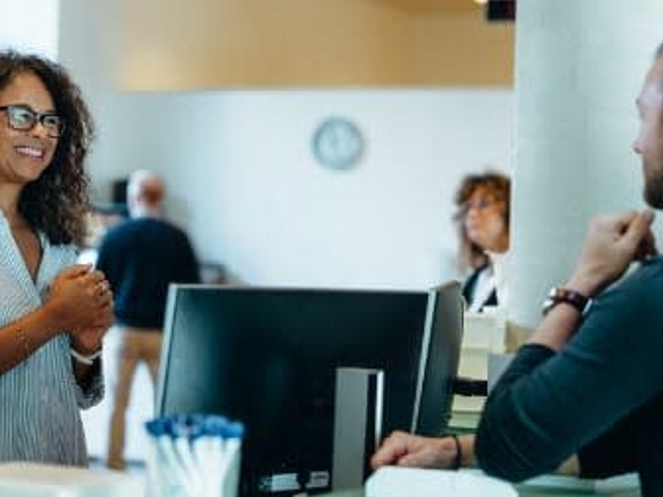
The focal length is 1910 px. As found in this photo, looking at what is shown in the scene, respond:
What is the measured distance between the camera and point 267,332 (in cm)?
308

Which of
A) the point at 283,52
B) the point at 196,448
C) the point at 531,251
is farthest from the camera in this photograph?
the point at 283,52

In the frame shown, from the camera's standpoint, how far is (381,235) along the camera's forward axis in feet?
34.2

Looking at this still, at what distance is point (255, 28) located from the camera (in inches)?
490

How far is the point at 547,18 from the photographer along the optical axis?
11.9 ft

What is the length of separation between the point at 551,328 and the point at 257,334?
0.73 m

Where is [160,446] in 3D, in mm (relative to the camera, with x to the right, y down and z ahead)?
(-187, 218, 2094)

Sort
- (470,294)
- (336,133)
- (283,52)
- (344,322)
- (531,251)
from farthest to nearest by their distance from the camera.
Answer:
(283,52) > (336,133) > (470,294) > (531,251) > (344,322)

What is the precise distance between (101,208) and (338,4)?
386 centimetres

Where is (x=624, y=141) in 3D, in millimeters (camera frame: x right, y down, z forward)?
(540, -198, 3538)

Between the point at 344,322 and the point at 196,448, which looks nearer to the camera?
the point at 196,448

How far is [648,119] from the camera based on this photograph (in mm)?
2429

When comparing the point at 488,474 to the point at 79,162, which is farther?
the point at 79,162

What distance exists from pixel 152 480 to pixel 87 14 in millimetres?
8301

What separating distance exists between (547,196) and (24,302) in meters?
1.00

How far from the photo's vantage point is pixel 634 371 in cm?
225

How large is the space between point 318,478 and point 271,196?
24.9 ft

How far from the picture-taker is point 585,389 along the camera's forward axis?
227 cm

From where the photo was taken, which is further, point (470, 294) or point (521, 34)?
point (470, 294)

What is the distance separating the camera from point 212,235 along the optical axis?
1079 cm

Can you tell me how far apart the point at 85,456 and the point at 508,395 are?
1.37 metres

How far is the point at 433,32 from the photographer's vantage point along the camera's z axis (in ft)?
48.7

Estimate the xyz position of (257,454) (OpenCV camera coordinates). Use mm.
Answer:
(-120, 333, 3088)
